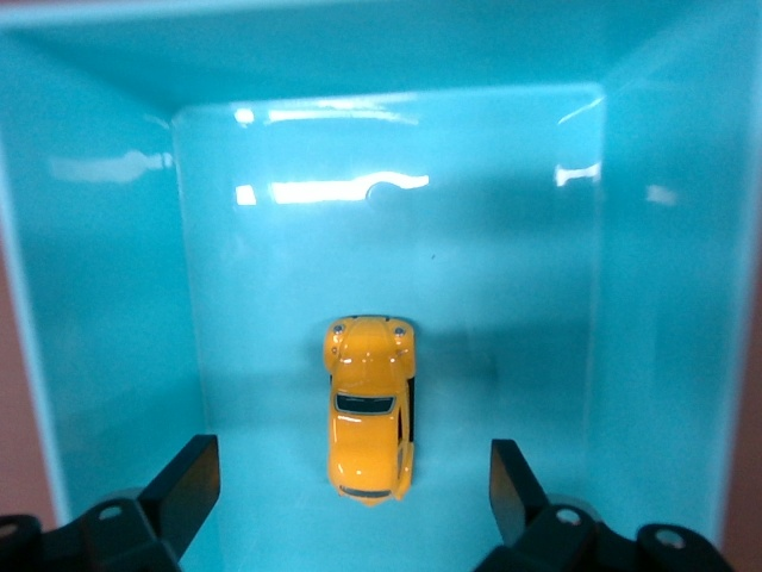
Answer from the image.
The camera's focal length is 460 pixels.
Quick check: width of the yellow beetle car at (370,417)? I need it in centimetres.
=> Roughly 4.2 cm.
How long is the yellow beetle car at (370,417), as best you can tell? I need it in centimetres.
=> Roughly 9.6 cm.
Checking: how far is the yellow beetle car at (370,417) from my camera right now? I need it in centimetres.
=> Roughly 22.0 cm.
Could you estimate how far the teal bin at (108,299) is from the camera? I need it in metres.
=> Roughly 0.193 m.
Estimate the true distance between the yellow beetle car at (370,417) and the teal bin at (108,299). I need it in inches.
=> Roughly 5.0 in.
